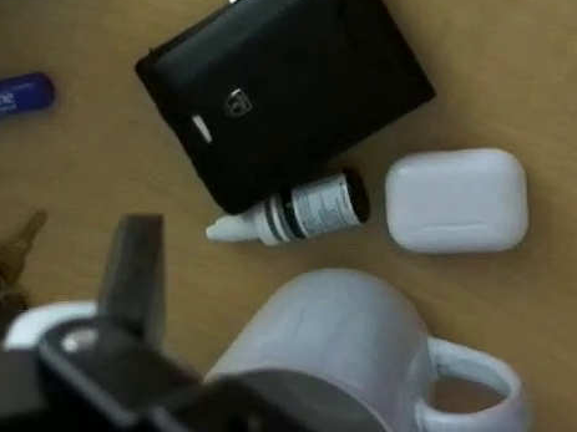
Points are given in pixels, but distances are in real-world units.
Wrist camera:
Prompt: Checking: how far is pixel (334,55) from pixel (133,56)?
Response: 104 mm

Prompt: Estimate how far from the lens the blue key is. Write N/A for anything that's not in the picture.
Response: N/A

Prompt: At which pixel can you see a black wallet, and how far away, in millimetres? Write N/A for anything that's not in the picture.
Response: (288,69), 388 mm

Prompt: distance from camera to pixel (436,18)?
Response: 395 mm

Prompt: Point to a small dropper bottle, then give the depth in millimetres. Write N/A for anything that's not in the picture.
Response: (309,207), 407 mm

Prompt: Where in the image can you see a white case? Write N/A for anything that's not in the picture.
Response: (457,199)

